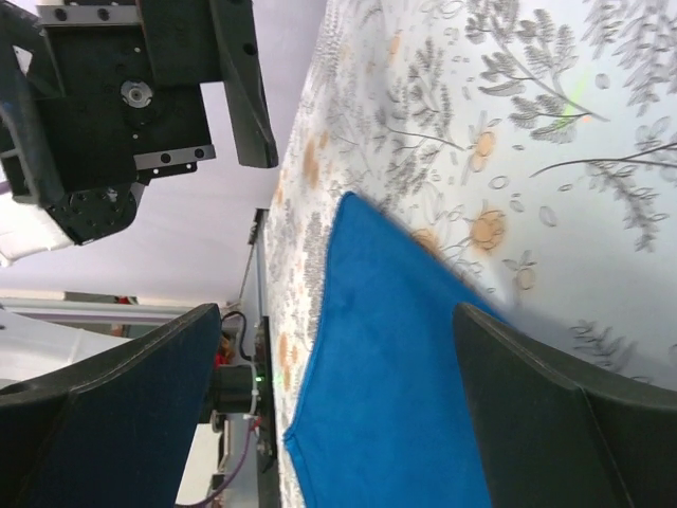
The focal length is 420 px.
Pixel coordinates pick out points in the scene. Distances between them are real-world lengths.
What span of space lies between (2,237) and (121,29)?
206mm

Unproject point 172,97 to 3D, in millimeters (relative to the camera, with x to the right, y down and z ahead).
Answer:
(-101, -97, 250)

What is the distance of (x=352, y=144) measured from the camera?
334 millimetres

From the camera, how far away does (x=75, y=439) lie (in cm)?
6.8

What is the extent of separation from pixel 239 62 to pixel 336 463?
0.263m

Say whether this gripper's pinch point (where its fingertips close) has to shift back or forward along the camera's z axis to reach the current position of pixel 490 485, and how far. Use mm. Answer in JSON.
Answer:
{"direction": "back", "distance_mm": 37}

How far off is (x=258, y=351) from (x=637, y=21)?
1.810 ft

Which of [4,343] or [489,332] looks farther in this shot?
[4,343]

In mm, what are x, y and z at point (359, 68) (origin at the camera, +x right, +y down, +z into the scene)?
(16, -156, 338)

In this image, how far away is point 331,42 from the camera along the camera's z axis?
42.5cm

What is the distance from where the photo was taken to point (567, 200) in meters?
0.136

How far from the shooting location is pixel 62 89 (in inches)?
8.94

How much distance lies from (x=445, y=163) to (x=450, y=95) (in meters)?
0.035

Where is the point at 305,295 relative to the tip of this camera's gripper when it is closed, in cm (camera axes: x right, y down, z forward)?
(-3.3, 1.8, 27.2)

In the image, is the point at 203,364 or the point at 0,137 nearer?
the point at 203,364

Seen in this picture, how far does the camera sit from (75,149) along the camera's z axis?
223mm

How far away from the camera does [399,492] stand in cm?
21.2

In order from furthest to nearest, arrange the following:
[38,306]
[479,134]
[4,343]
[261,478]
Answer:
[38,306], [261,478], [4,343], [479,134]

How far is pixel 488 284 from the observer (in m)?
0.168

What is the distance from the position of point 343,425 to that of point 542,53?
0.247m

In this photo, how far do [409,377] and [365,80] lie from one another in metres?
0.227

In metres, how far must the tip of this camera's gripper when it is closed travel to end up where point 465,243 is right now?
0.073

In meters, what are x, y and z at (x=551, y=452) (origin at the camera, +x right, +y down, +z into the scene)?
(0.041, 0.037, 0.080)

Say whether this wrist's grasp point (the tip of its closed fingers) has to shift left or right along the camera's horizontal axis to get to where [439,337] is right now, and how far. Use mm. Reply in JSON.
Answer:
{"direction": "right", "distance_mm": 48}

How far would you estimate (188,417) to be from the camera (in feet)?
0.386

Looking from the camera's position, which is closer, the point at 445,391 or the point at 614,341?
the point at 614,341

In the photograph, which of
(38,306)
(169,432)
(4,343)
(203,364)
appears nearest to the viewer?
(169,432)
